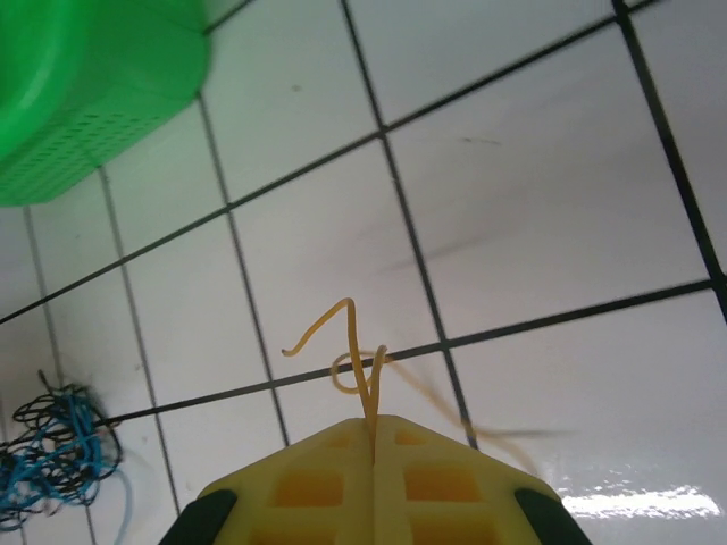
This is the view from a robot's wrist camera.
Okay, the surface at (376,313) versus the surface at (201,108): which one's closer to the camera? the surface at (376,313)
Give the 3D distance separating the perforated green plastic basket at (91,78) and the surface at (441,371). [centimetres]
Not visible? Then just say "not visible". 19.5 cm
